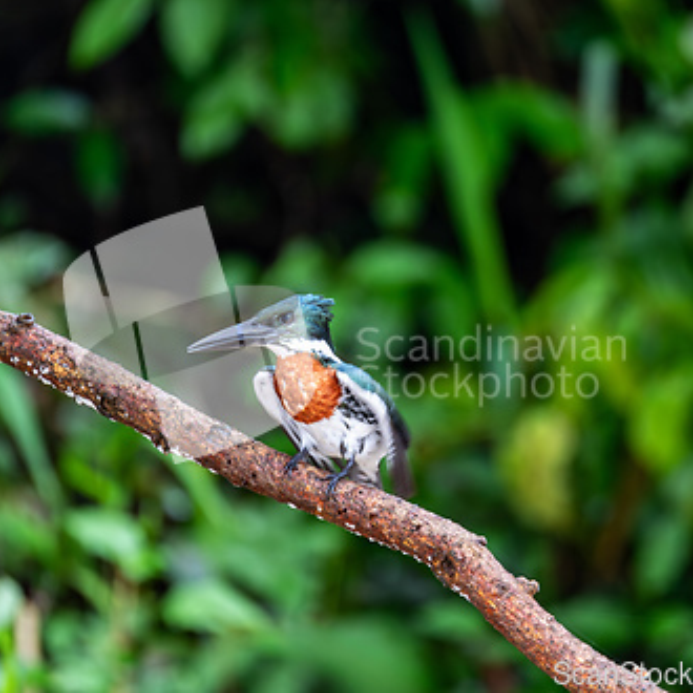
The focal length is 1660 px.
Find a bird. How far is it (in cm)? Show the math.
Location: (320, 395)
Endpoints: (253, 316), (408, 496)
Size in the image = √((408 - 253)² + (496 - 316)²) = 238 px
Real size ≈ 14.5 cm
Depth = focal length · real size / size in the image = 1660 · 14.5 / 238 = 101.1 cm
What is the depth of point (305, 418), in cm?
100.9
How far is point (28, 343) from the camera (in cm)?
98.5
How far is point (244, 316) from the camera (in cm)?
96.7
